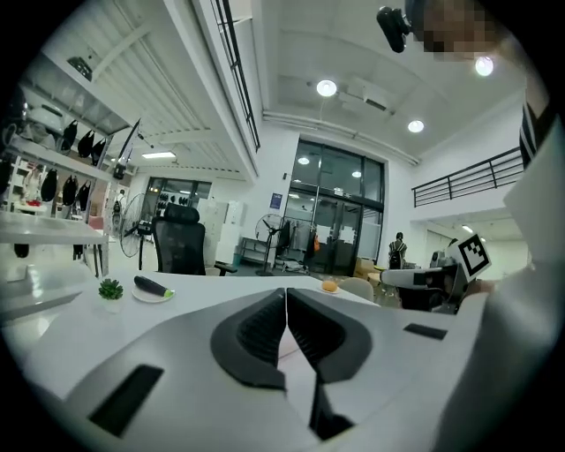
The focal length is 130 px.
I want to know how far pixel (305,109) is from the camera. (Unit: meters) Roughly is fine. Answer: 3.5 meters.
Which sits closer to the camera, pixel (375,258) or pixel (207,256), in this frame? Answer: Pixel (207,256).
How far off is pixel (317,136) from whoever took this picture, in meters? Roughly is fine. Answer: 3.9 meters.
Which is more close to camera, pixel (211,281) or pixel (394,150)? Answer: Pixel (211,281).
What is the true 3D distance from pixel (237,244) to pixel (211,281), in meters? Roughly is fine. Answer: 2.8 meters.
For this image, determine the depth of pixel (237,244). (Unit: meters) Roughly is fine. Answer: 3.2 meters.
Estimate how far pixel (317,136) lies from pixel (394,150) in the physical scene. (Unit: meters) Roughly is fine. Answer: 2.8 meters.
